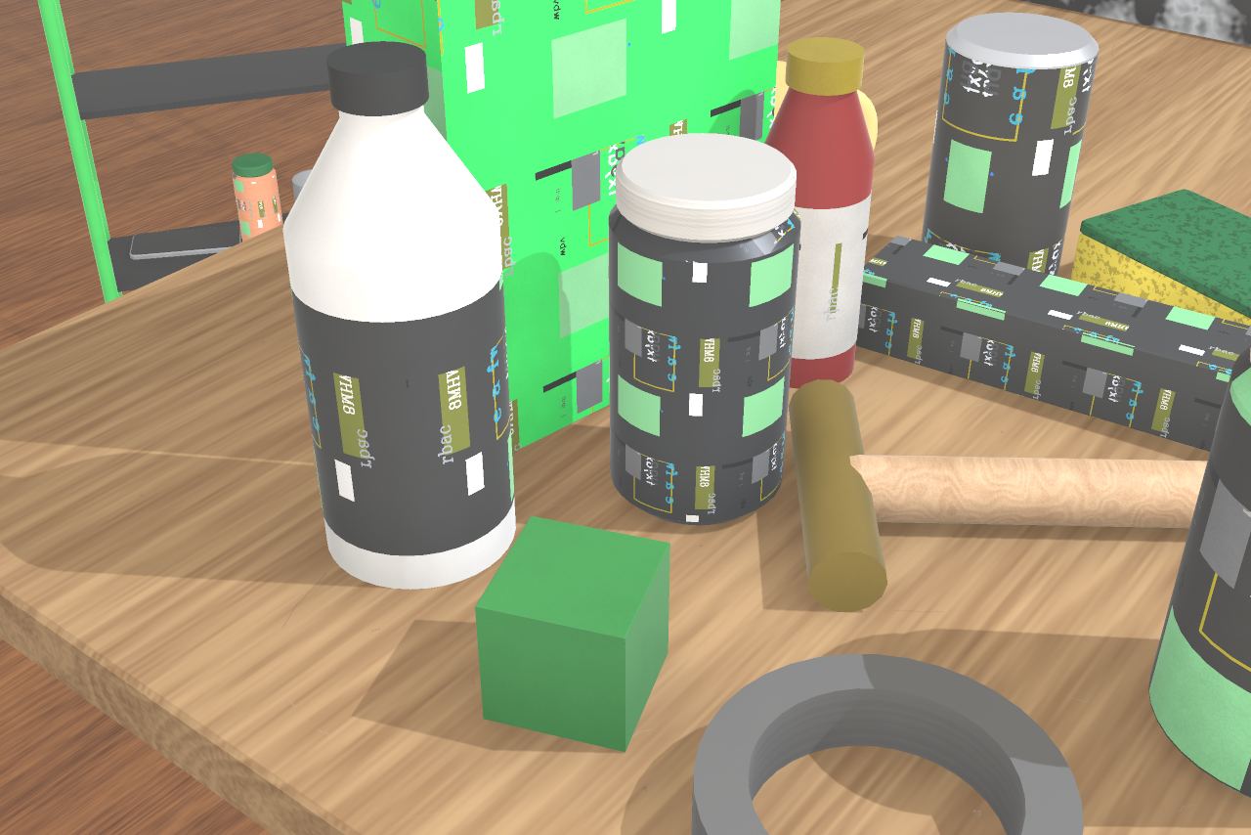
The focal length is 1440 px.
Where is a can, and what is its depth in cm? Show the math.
Location: (1009, 137)
Opposite edges: (983, 256), (1027, 14)
Apparent span = sqrt((1027 - 983)^2 + (256 - 14)^2) = 246 px
Real span: about 11.0 cm
Depth = focal length * real span / apparent span = 1440 * 11.0 / 246 = 64.4 cm
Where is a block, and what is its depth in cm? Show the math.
Location: (574, 632)
Opposite edges: (550, 734), (592, 528)
Apparent span = sqrt((592 - 550)^2 + (734 - 528)^2) = 210 px
Real span: about 6.5 cm
Depth = focal length * real span / apparent span = 1440 * 6.5 / 210 = 44.6 cm
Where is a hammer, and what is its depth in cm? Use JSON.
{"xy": [950, 494], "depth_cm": 52.3}
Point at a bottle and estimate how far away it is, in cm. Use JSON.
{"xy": [826, 200], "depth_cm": 57.2}
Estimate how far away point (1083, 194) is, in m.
0.79
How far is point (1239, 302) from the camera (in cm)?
60.8
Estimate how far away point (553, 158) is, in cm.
52.8
